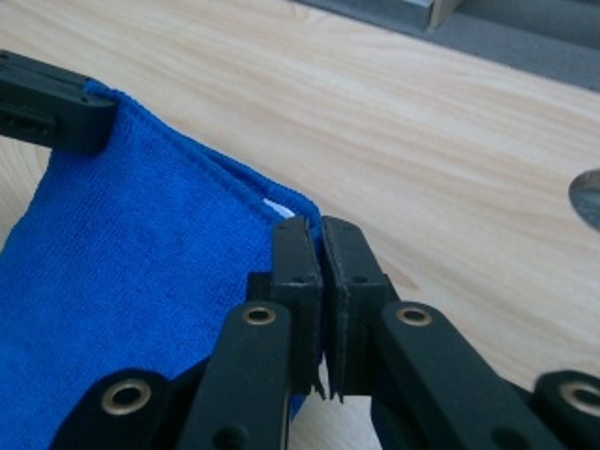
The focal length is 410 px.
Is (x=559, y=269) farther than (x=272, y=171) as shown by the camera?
No

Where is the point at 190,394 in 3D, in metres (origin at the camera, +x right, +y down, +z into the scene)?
(-0.016, 0.025, 0.060)

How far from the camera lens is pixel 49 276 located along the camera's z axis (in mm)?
164

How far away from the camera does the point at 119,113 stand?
0.150 meters

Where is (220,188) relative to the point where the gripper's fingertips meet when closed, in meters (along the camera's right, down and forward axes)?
(-0.029, -0.019, 0.022)

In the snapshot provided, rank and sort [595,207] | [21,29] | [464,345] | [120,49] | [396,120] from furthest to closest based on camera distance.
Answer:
[21,29]
[120,49]
[396,120]
[595,207]
[464,345]

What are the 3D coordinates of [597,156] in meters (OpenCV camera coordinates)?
(0.167, -0.038, 0.236)

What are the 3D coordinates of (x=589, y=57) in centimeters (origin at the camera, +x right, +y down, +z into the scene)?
(82.8, -48.1, 120.5)

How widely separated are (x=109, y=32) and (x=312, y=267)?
0.361 meters

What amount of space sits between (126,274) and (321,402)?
9.4 cm

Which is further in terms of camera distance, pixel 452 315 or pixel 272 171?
pixel 272 171

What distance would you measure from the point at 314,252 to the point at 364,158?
16.7cm

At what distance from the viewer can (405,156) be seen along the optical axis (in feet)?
0.798

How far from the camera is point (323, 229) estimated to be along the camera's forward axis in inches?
4.05

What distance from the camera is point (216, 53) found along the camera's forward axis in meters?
0.318

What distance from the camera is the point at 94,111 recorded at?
141 mm

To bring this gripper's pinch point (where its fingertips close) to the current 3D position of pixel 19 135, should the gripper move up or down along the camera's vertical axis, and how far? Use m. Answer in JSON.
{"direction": "up", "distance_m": 0.038}

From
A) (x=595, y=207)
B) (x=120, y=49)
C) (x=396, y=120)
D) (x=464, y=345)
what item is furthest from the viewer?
(x=120, y=49)

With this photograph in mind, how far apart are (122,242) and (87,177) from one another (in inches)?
1.18

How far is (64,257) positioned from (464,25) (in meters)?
1.492

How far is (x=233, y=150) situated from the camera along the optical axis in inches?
9.98

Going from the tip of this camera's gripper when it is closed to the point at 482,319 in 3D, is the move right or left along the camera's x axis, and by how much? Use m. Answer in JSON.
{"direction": "right", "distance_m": 0.078}

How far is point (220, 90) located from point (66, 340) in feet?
0.647

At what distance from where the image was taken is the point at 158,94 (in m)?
0.292

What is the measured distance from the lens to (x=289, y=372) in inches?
2.37

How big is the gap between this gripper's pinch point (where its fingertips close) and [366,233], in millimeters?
105
